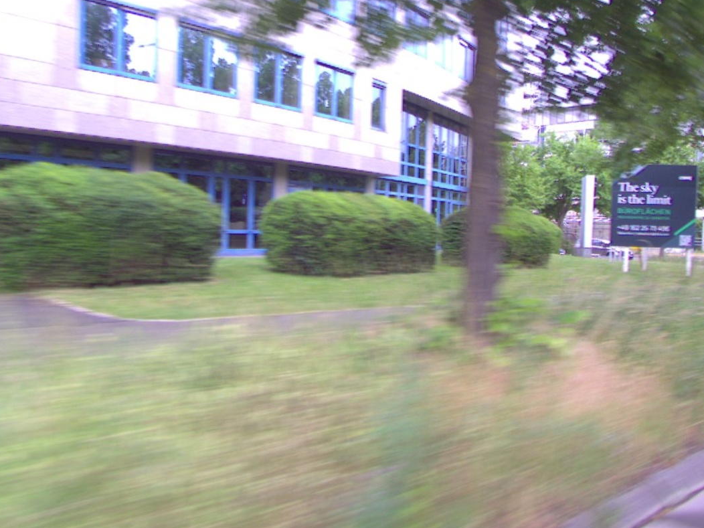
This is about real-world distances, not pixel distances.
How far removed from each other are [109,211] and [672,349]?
9014mm

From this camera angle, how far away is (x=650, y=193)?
25.4m

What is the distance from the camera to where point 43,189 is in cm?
1071

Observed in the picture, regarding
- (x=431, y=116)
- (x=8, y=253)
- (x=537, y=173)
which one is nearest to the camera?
(x=8, y=253)

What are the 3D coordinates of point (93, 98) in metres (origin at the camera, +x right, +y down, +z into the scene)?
(-6.69, -4.12, 16.62)

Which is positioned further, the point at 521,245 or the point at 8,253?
the point at 521,245

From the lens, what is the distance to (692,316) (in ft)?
24.4

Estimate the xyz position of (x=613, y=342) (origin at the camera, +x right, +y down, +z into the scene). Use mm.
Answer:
(2111, 606, 5601)

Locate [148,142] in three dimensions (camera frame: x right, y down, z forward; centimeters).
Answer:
(-595, -344, 1900)

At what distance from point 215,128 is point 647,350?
15.7m

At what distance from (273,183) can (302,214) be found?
803 cm

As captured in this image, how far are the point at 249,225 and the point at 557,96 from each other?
16313 millimetres

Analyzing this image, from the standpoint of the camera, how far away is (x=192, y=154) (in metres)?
20.3

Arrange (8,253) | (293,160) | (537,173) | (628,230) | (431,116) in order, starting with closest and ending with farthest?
(8,253), (293,160), (628,230), (431,116), (537,173)

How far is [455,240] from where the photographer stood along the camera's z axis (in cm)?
2177

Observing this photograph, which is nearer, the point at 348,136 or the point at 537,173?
the point at 348,136

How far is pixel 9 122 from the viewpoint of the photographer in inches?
595

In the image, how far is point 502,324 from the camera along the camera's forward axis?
4.93m

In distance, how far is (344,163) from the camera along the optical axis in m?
24.3

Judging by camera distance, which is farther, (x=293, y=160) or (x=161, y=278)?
(x=293, y=160)

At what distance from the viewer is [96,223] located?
11.1 m

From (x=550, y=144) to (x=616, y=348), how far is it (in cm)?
6099

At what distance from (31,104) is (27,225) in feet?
21.7
